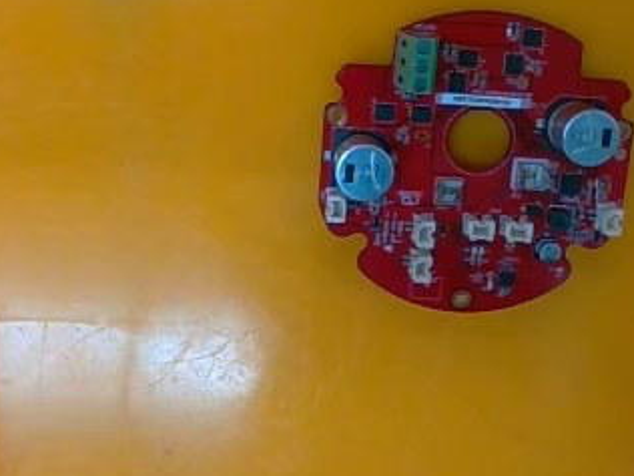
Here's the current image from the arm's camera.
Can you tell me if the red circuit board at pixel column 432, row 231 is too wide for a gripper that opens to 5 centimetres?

Yep

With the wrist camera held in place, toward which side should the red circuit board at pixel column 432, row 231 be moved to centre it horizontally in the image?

left

